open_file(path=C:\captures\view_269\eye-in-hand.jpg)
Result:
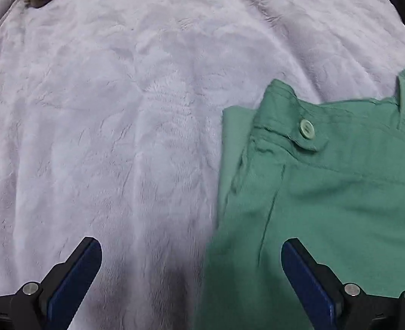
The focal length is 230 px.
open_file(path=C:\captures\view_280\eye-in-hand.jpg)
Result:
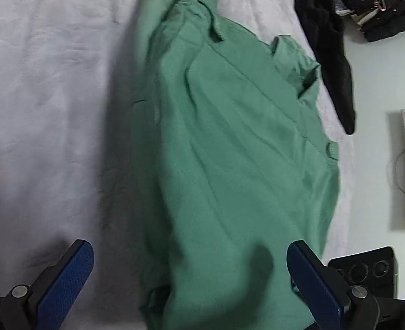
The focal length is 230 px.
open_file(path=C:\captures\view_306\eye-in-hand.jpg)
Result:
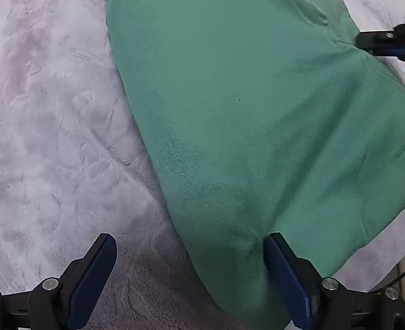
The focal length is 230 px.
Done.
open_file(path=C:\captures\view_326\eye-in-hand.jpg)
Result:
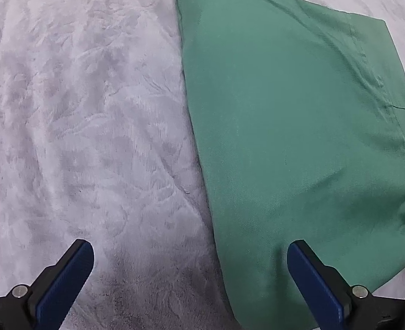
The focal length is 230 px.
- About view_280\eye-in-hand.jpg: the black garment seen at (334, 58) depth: 48.0cm
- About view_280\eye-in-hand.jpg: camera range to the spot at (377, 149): 125.0cm
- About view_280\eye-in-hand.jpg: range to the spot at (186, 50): 15.9cm
